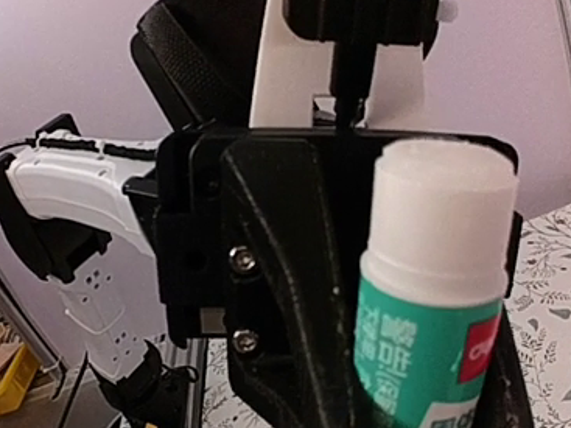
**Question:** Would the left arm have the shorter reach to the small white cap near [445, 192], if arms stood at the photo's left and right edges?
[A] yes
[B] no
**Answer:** [B] no

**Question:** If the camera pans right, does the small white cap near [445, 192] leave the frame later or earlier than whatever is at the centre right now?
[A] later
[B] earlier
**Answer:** [A] later

